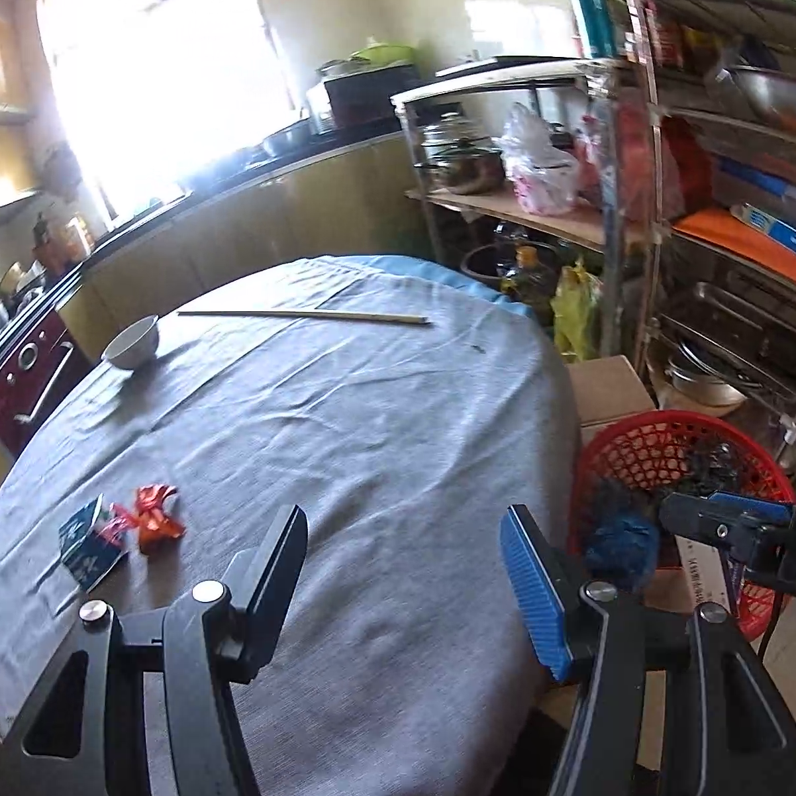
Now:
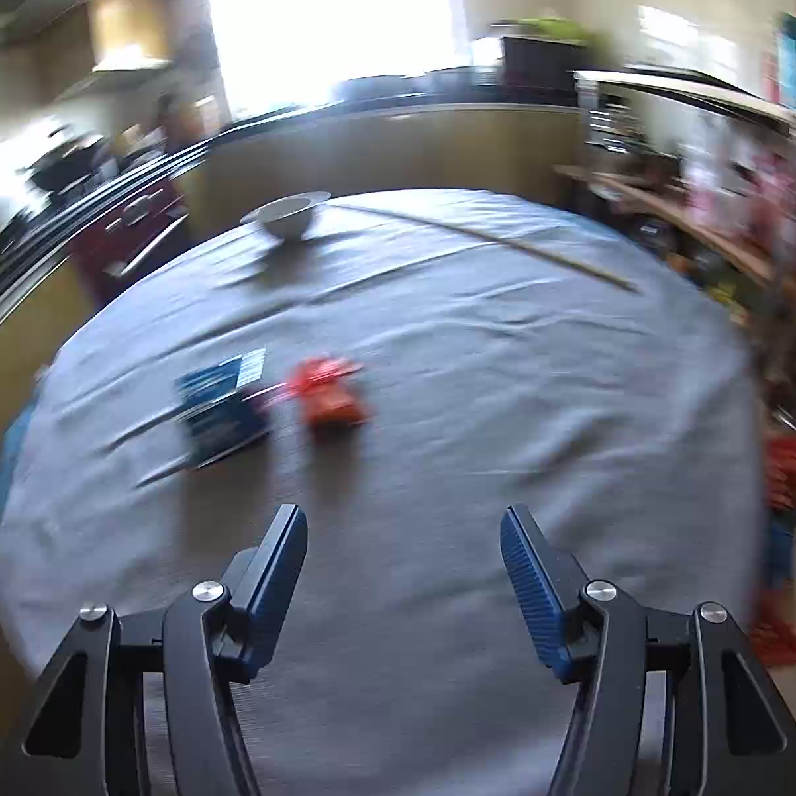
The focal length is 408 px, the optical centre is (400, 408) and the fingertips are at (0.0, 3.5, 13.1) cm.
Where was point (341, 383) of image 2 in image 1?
[160, 506]
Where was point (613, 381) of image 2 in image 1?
[384, 438]
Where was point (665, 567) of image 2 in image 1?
[420, 622]
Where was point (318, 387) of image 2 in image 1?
[143, 515]
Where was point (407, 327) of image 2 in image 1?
[215, 437]
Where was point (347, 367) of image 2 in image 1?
[162, 492]
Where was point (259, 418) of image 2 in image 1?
[116, 546]
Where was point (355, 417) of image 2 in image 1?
[175, 532]
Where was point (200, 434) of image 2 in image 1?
[76, 572]
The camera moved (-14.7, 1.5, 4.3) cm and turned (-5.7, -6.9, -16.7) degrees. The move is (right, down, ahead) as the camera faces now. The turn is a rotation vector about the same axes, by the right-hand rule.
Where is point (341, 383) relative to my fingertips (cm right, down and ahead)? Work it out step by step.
Same point in image 1: (160, 506)
Lens distortion: too large to triangulate
Depth ≈ 30.0 cm
Right of the camera = (x - centre x) · depth / focal length = (341 - 400) · 30.0 / 408 = -4.3 cm
Down from the camera = (y - centre y) · depth / focal length = (383 - 408) · 30.0 / 408 = -1.8 cm
Offset = (right, down, depth) - fingertips = (-4.3, -1.8, 30.0) - (0.0, 3.5, 13.1) = (-4.3, -5.3, 16.9) cm
Between the fingers? no
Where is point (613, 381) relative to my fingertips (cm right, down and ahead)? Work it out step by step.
Same point in image 1: (384, 438)
Lens distortion: too large to triangulate
Depth ≈ 29.5 cm
Right of the camera ≈ 17.1 cm
Down from the camera ≈ -2.2 cm
Offset = (right, down, depth) - fingertips = (17.1, -2.2, 29.5) - (0.0, 3.5, 13.1) = (17.1, -5.7, 16.4) cm
Between the fingers? no
